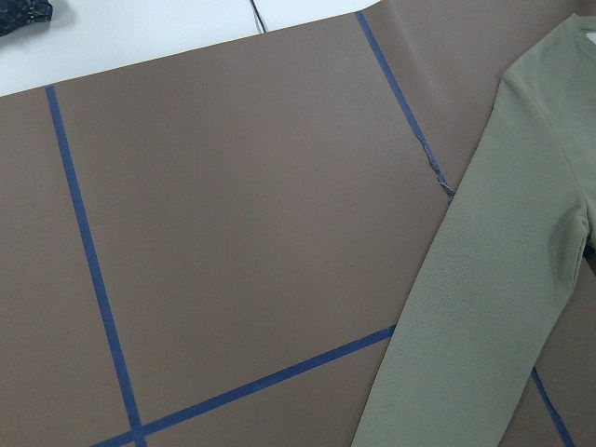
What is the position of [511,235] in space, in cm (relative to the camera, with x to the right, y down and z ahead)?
(25.0, 1.1, 50.8)

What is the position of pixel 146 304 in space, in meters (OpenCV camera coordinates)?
(-0.156, 0.080, 0.446)

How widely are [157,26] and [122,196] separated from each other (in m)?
0.331

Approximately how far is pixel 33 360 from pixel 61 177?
19.3 cm

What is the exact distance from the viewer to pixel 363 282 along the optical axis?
0.476 meters

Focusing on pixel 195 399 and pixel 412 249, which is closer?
pixel 195 399

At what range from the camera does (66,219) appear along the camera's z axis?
1.517 ft

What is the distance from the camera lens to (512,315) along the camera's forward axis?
1.574 ft

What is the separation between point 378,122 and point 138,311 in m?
0.352

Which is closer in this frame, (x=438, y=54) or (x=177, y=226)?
(x=177, y=226)

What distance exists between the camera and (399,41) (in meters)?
0.574

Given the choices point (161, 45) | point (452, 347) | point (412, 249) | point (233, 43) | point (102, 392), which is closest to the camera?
point (102, 392)

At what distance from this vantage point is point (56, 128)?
1.611ft

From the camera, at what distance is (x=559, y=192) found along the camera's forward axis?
530mm

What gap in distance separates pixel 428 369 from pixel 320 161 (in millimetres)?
258

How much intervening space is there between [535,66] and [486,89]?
0.087 m

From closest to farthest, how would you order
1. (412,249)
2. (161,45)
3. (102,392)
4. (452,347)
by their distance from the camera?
(102,392) < (452,347) < (412,249) < (161,45)

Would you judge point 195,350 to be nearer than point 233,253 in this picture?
Yes

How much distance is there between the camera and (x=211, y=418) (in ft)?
1.380

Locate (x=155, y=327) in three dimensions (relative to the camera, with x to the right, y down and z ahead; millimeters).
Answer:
(-145, 103, 440)

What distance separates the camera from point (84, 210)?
0.467 m

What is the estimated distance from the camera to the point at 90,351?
1.402 ft
